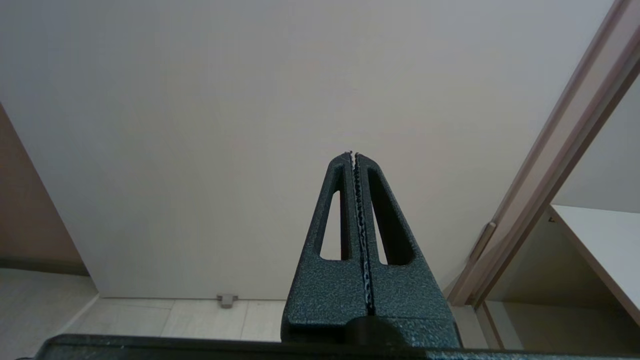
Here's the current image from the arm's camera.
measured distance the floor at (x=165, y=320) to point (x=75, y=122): 538 mm
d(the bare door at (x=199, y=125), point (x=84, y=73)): 184 mm
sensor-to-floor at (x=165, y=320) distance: 814 mm
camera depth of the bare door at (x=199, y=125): 547 mm
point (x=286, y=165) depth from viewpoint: 604 mm
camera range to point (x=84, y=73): 489 mm
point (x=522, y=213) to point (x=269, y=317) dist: 658 mm
